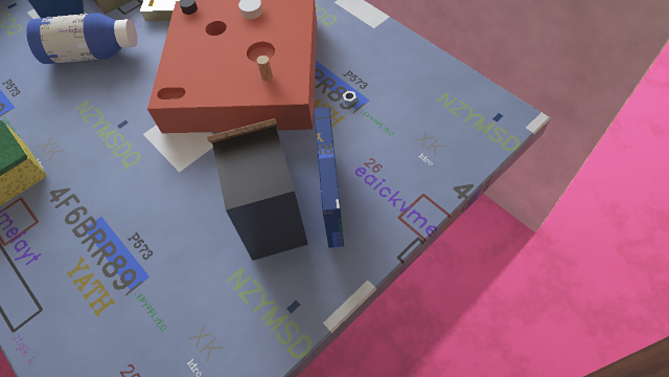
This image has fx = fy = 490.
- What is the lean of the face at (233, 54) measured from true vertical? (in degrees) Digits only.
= 90
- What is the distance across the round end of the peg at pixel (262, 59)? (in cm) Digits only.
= 1
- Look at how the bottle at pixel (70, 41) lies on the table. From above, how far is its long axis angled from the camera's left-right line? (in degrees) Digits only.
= 4
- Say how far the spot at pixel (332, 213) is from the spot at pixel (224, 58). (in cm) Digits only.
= 23
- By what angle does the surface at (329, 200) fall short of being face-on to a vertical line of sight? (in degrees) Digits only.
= 0
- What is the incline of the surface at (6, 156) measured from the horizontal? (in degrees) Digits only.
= 0
